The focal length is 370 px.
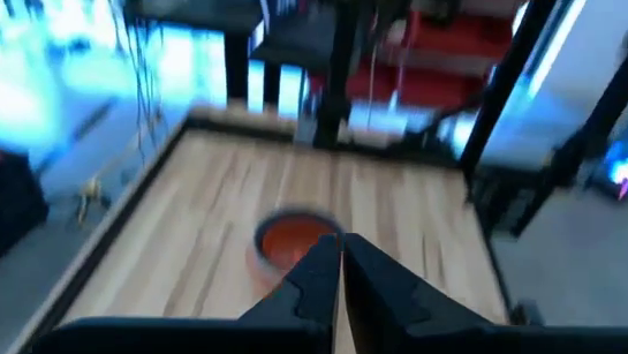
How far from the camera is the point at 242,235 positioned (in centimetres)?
73.4

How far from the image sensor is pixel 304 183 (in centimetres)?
89.1

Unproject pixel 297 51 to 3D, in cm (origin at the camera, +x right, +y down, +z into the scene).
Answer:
(-5.1, -39.2, 117.4)

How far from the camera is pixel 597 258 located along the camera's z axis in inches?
78.92

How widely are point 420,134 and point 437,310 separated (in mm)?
989

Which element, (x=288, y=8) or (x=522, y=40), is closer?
(x=522, y=40)

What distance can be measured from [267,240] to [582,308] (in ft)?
5.849

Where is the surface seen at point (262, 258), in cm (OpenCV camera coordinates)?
(-8.2, 12.9, 58.4)

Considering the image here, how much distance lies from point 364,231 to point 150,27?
3.287 feet

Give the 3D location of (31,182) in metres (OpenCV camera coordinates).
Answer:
(-1.231, 0.025, 1.574)

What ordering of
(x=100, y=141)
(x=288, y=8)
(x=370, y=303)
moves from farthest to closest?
(x=100, y=141) > (x=288, y=8) > (x=370, y=303)

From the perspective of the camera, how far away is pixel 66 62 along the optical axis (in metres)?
3.112

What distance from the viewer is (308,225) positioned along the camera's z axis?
645mm

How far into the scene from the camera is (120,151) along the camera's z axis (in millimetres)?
2223

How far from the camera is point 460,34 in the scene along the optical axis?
0.732 m

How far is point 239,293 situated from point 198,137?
0.503 meters

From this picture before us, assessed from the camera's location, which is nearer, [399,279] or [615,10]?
[399,279]

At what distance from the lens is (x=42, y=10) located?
138.34 inches

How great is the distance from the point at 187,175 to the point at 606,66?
2.873 meters

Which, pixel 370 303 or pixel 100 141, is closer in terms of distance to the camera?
pixel 370 303

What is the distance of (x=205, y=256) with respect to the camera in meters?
0.683

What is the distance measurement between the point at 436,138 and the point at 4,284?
1.720 metres

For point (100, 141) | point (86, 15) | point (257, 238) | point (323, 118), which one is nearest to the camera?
point (257, 238)
